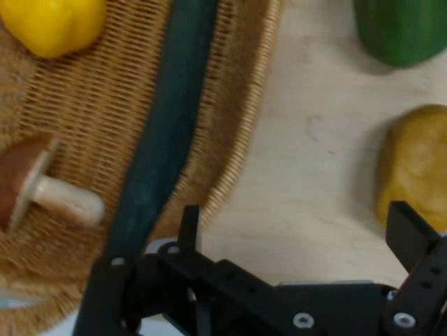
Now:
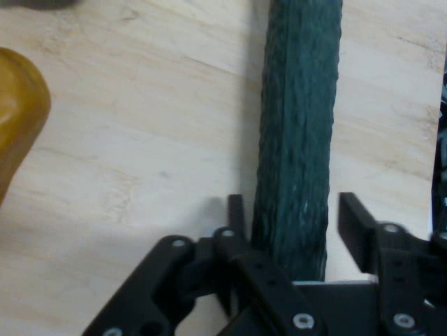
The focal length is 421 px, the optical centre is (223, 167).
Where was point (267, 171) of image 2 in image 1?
out of view
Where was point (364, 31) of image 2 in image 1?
out of view
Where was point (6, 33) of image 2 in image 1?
[398, 102]
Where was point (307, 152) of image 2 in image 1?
out of view
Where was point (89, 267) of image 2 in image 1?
out of view
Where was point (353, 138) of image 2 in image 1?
out of view
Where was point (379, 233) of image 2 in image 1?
on the gripper
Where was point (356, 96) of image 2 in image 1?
out of view
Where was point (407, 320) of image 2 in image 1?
on the gripper
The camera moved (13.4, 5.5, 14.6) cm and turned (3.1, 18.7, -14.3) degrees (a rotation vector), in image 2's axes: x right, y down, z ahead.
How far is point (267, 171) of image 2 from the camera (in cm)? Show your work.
Match in image 1: out of view, so can't triangulate
Depth: about 18.1 cm
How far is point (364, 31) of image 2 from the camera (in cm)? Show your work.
Match in image 1: out of view, so can't triangulate
Depth: about 25.9 cm
